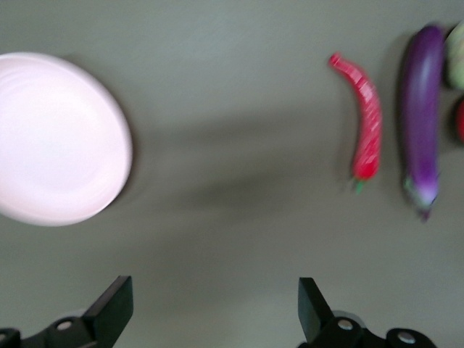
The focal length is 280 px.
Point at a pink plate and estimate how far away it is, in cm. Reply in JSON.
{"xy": [67, 145], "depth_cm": 34.0}
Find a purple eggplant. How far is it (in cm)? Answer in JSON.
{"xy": [421, 79], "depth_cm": 31.5}
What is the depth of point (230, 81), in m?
0.336
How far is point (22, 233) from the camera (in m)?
0.381
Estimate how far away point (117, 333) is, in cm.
13.2
